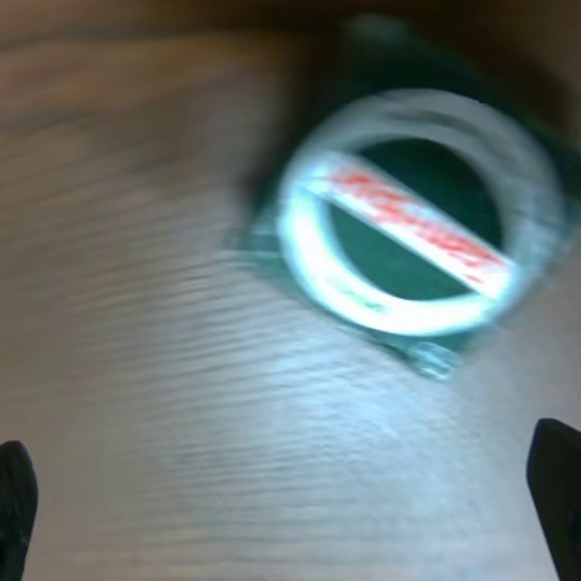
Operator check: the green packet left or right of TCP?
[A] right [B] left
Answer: A
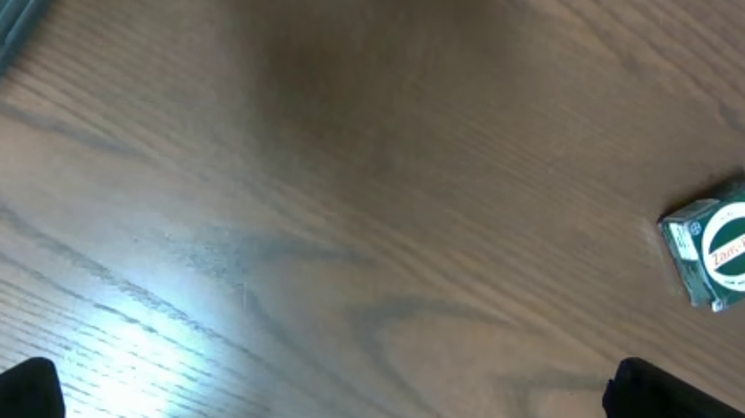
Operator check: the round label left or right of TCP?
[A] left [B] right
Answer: B
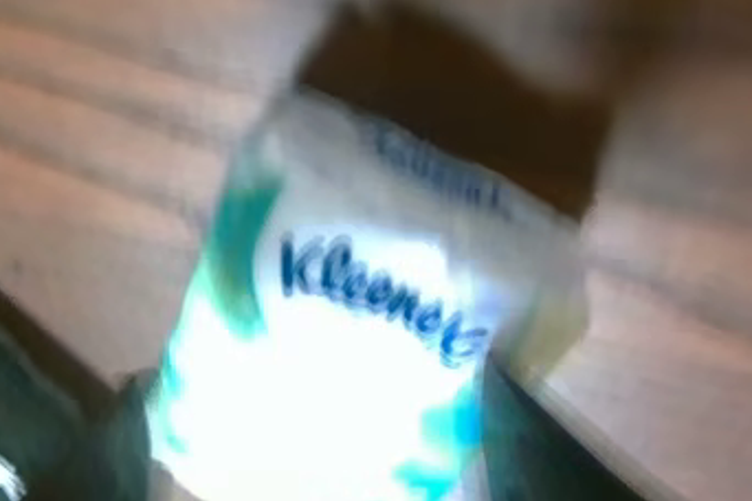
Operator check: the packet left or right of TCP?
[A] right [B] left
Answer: A
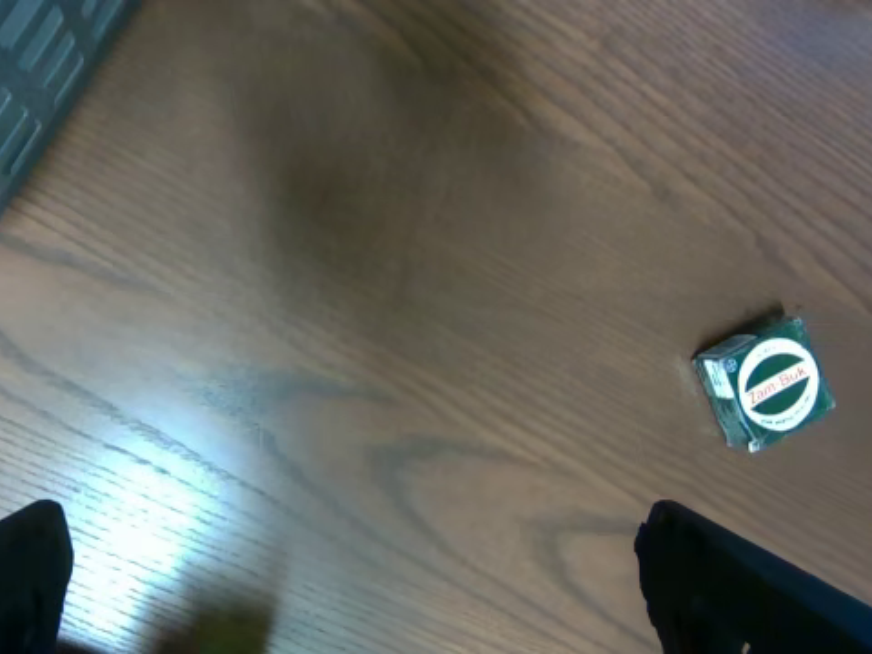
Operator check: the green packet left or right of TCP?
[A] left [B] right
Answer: B
